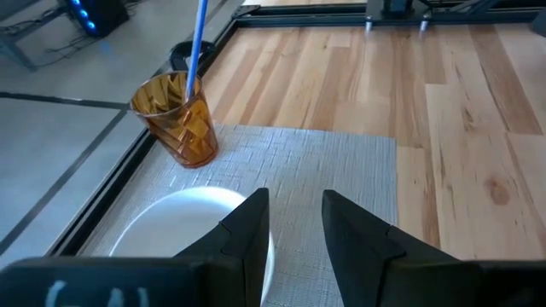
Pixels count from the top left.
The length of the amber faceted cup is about 13 cm.
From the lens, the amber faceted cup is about 32 cm away.
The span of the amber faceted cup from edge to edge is 8 cm.
